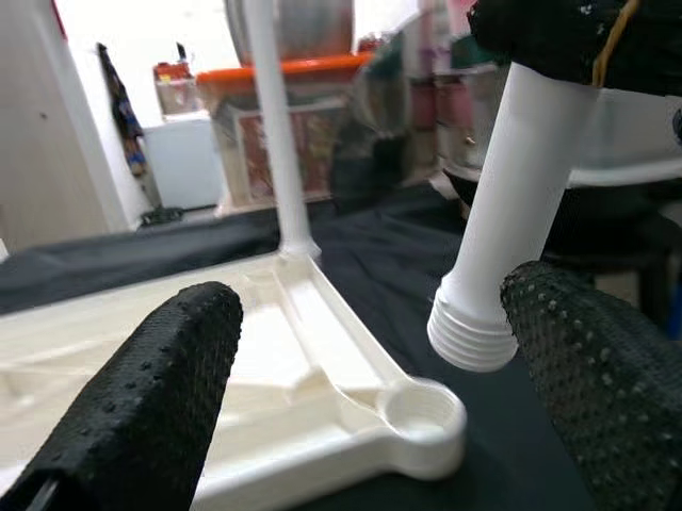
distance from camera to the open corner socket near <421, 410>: 26.2 cm
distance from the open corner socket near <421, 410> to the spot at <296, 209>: 35.0 cm
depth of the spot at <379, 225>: 69.9 cm
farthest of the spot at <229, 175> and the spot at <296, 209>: the spot at <229, 175>
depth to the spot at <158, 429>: 6.1 cm
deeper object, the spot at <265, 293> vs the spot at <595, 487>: the spot at <265, 293>
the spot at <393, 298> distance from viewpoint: 47.6 cm
